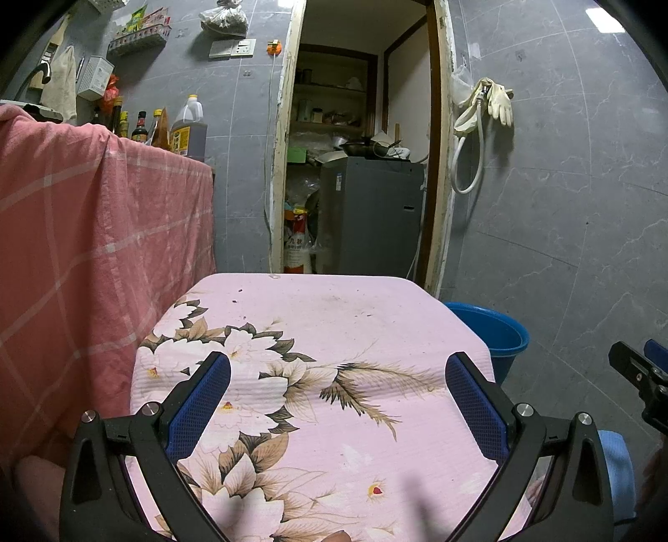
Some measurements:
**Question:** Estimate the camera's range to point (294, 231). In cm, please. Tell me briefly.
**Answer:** The distance from the camera to point (294, 231) is 183.6 centimeters.

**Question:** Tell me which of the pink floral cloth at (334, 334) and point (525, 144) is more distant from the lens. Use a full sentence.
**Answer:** Between the pink floral cloth at (334, 334) and point (525, 144), the object deeper in the scene is point (525, 144).

